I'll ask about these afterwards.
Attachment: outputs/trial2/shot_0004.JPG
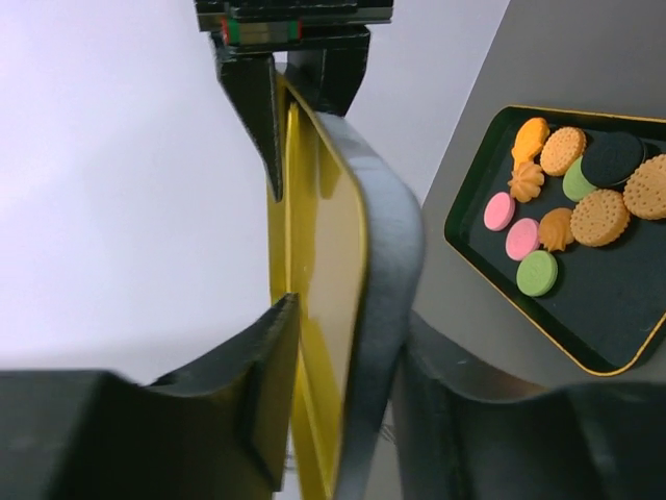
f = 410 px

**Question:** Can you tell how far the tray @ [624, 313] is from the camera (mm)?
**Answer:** 297

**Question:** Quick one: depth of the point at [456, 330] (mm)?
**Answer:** 494

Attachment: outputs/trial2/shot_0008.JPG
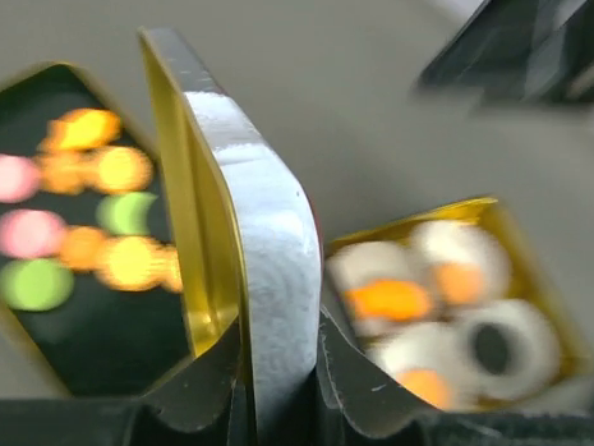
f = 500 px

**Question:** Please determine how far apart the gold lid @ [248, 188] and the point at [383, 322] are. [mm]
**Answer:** 346

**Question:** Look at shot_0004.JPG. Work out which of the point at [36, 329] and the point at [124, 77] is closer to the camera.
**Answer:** point at [124, 77]

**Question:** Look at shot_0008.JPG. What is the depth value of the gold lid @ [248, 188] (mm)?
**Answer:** 92

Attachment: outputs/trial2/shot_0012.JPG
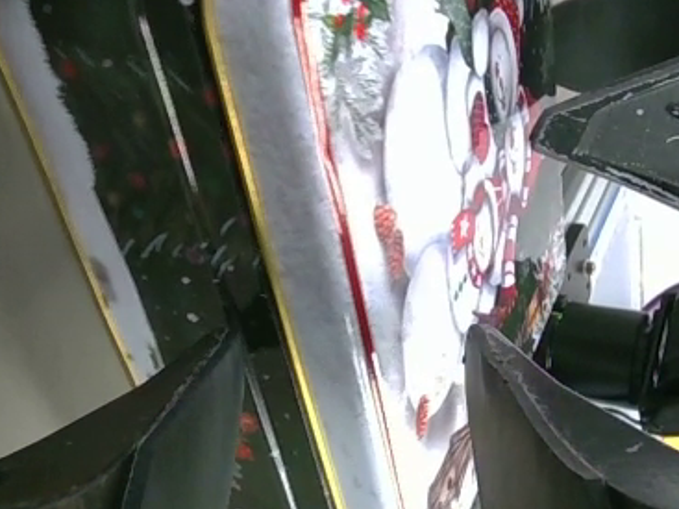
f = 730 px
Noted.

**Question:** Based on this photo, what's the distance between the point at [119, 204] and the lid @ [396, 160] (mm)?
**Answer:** 58

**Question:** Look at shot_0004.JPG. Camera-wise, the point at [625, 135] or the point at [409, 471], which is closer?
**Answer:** point at [409, 471]

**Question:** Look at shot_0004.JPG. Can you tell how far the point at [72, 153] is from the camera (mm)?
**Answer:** 560

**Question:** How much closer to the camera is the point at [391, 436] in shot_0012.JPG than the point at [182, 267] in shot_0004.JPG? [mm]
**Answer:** 492

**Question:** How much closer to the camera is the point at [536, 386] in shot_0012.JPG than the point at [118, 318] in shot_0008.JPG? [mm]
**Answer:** 285

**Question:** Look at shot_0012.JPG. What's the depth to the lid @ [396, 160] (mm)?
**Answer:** 144

